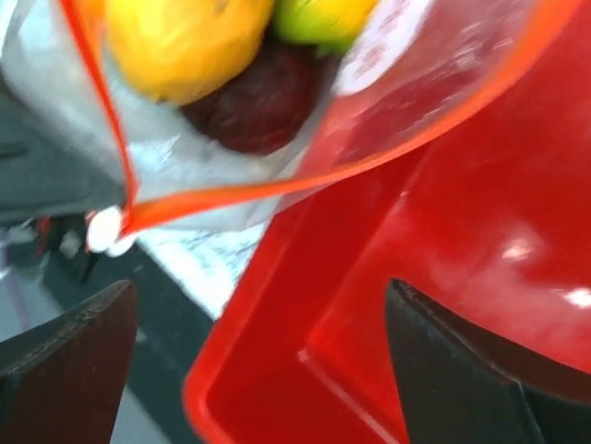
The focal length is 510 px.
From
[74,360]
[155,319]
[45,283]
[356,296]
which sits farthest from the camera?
[45,283]

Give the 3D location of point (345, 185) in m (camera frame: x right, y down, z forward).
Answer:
(0.019, -0.014, 0.200)

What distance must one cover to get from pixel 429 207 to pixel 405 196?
0.040 feet

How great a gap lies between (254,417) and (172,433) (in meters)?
0.163

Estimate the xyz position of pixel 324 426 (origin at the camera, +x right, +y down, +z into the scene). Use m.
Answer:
(0.015, 0.104, 0.258)

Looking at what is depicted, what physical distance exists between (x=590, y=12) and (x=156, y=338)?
321 mm

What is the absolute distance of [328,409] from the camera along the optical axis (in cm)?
26.7

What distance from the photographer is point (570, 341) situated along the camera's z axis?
0.216 m

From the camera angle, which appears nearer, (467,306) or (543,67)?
(543,67)

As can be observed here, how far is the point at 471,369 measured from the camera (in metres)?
0.088

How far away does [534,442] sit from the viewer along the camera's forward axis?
6.8 cm

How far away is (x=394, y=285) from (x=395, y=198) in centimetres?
10.8

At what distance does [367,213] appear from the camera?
237mm

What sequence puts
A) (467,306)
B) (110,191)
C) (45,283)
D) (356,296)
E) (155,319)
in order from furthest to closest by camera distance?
(45,283), (155,319), (356,296), (467,306), (110,191)

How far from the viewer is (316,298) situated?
0.258m

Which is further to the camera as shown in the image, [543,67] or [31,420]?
[543,67]

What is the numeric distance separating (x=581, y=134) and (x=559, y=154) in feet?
0.034

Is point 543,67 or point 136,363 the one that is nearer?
point 543,67

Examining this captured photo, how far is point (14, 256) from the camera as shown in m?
0.467

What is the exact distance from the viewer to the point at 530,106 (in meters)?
0.211

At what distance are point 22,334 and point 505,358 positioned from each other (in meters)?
0.092

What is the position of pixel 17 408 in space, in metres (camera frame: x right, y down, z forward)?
(-0.043, 0.029, 0.075)

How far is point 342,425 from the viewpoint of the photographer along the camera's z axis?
0.263 meters
